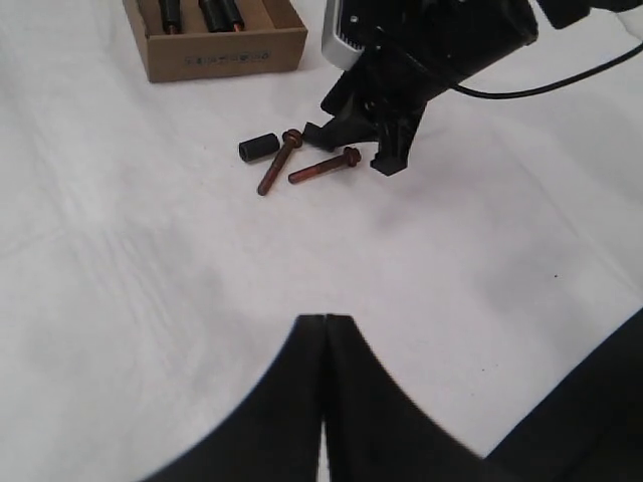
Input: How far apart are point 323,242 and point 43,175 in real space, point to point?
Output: 22.2 cm
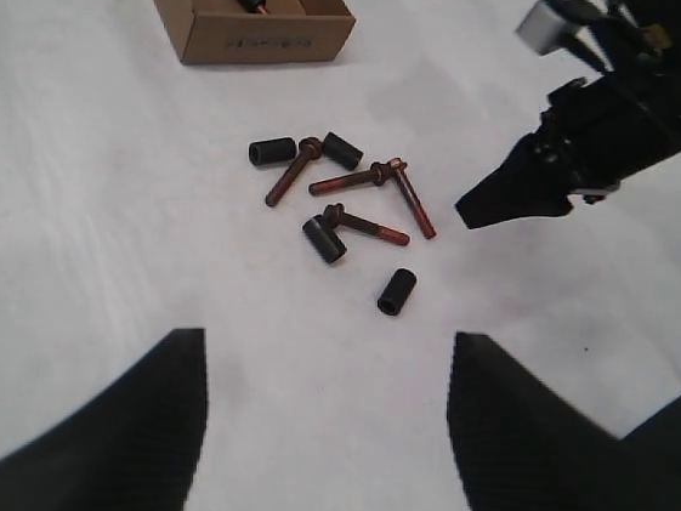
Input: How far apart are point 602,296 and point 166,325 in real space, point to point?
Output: 37.6 cm
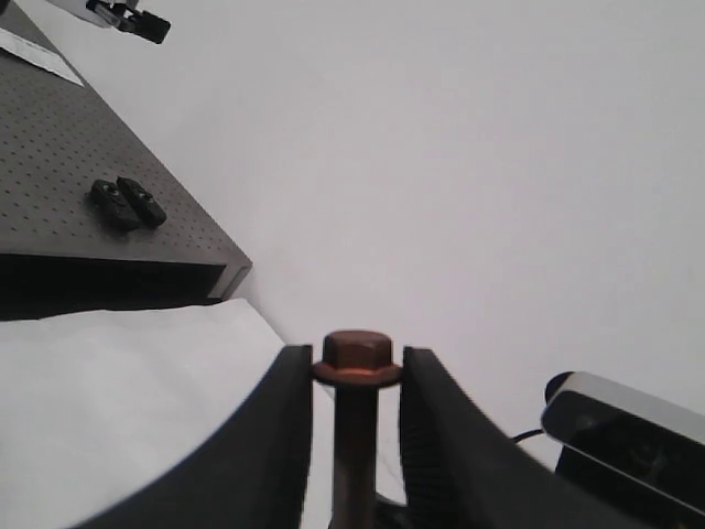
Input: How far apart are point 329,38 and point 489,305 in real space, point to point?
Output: 46.0 cm
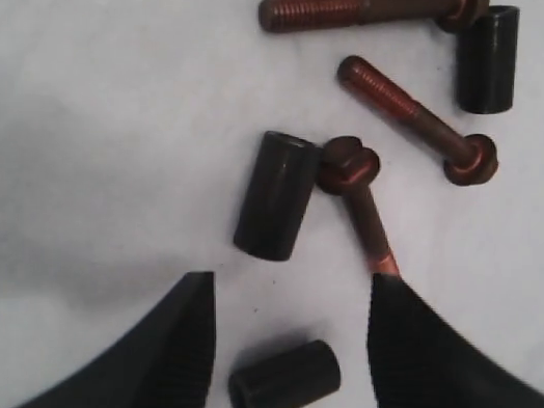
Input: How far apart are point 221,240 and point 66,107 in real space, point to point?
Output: 5.4 cm
